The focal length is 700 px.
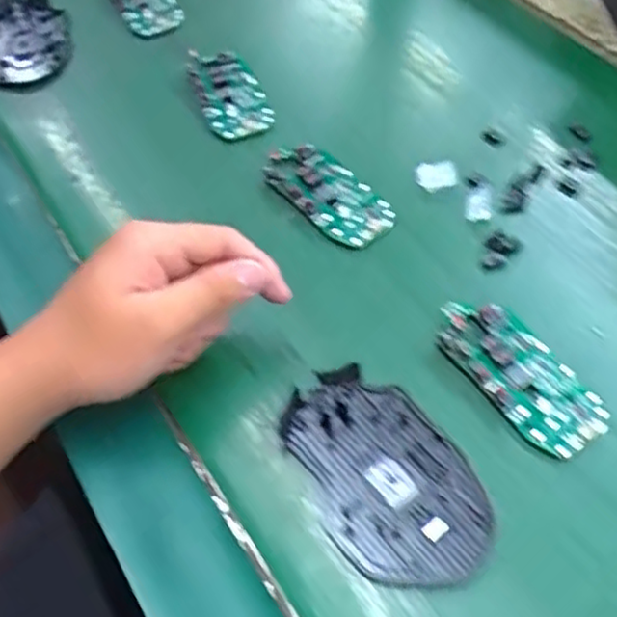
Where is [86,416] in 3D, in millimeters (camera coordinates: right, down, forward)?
(-113, 55, 355)

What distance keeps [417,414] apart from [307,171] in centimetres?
18.3

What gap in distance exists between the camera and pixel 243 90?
0.510 m

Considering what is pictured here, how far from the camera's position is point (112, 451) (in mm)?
350

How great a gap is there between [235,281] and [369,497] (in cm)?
12.2

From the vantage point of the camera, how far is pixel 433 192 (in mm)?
451

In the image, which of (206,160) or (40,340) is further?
(206,160)

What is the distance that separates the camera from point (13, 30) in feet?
1.930

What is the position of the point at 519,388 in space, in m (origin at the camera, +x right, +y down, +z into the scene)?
(0.108, 0.041, 0.361)

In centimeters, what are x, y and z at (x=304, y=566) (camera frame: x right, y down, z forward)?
(-0.2, 11.9, 32.4)

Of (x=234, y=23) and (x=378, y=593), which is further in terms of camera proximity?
(x=234, y=23)

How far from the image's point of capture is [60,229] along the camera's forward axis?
19.24 inches

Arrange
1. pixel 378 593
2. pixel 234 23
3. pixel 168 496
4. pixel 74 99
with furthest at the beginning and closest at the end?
1. pixel 234 23
2. pixel 74 99
3. pixel 168 496
4. pixel 378 593

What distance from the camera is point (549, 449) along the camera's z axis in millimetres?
343

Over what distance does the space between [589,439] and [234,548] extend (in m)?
0.180

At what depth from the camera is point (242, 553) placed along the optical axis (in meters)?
0.327

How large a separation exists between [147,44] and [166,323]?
0.343 m

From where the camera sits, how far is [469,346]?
371 mm

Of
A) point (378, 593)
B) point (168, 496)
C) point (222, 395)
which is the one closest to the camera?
point (378, 593)

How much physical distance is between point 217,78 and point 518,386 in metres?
0.315

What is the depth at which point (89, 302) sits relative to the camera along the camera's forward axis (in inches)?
12.50

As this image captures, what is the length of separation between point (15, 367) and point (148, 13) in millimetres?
383

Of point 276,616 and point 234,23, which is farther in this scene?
point 234,23
